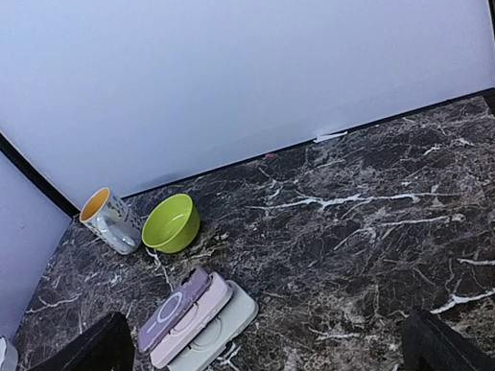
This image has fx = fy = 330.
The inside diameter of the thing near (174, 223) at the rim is 4.1in.
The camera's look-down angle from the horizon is 35 deg.
